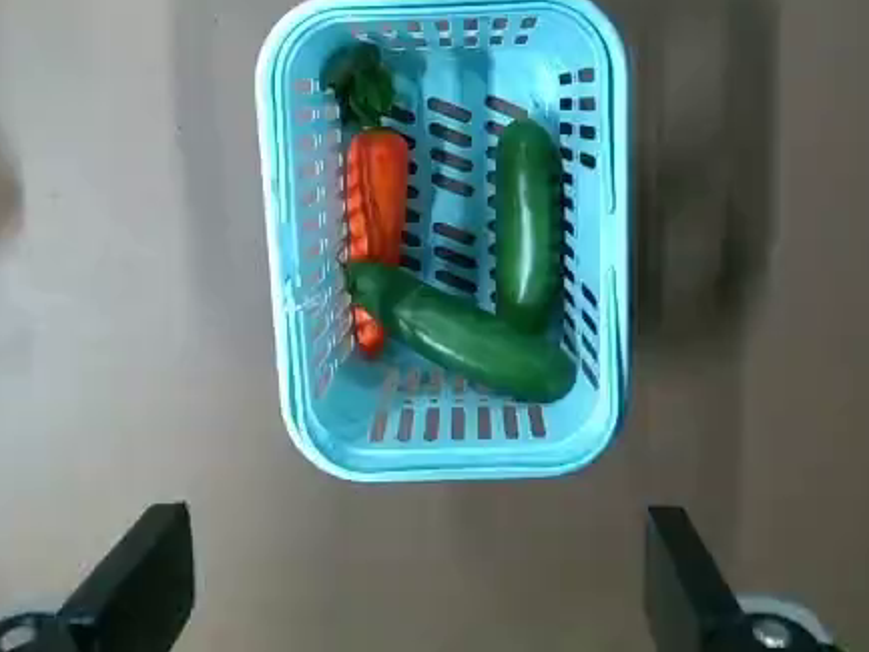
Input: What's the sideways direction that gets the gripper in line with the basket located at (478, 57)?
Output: right
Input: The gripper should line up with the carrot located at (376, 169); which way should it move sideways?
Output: left
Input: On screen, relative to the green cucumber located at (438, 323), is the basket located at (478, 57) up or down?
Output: up
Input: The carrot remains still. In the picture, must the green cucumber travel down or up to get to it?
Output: up
